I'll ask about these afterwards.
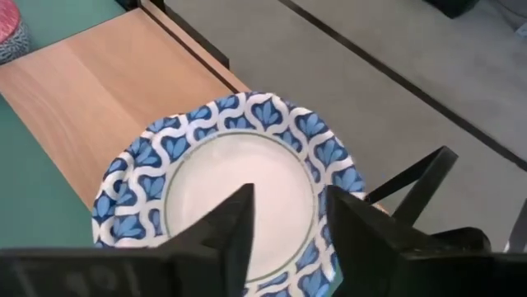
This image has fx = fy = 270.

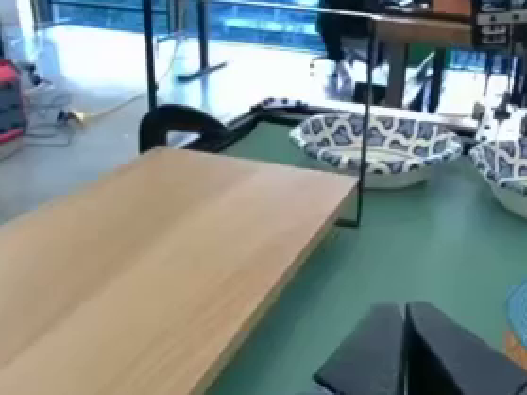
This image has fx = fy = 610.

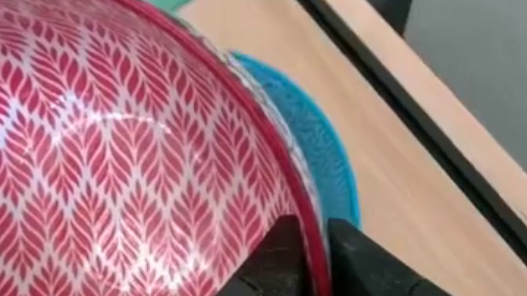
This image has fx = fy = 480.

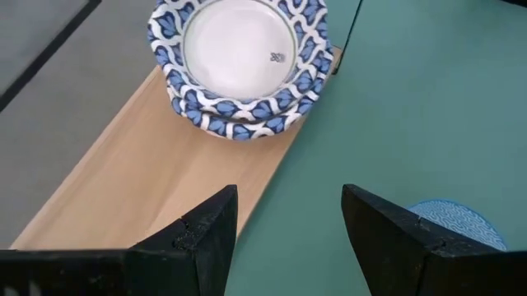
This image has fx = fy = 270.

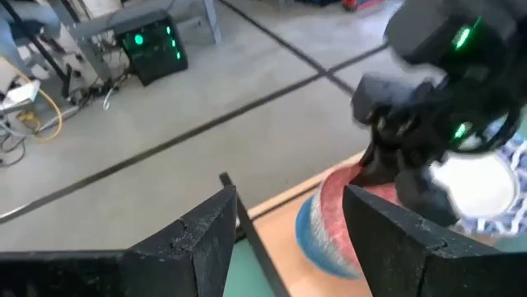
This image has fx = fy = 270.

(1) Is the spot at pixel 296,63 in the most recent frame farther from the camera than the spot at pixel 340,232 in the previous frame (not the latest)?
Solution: yep
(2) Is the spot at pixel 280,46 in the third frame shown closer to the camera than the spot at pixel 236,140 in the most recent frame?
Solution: yep
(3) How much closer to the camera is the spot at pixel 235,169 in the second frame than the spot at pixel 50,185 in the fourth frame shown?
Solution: 62.4 cm
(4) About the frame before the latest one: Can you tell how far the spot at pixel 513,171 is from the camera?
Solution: approx. 34.0 cm
